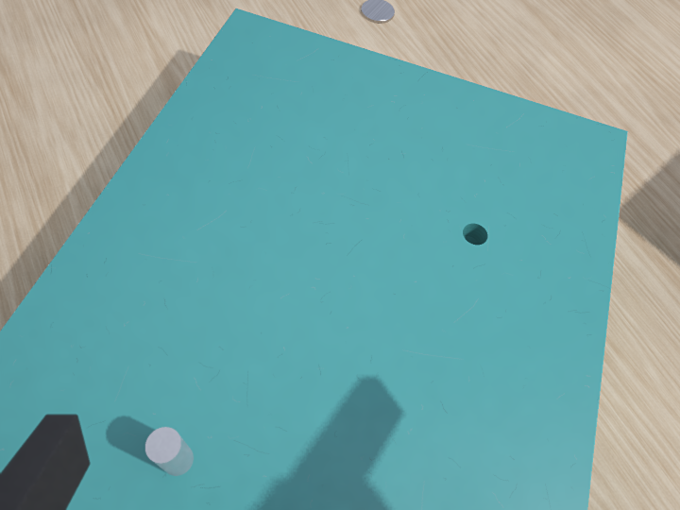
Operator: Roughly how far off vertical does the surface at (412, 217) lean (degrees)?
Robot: 90°
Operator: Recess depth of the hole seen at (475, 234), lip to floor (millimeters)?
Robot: 8 mm
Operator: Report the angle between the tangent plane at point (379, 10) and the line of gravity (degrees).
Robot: 90°
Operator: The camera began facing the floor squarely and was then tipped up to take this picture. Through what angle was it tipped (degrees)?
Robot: 30°
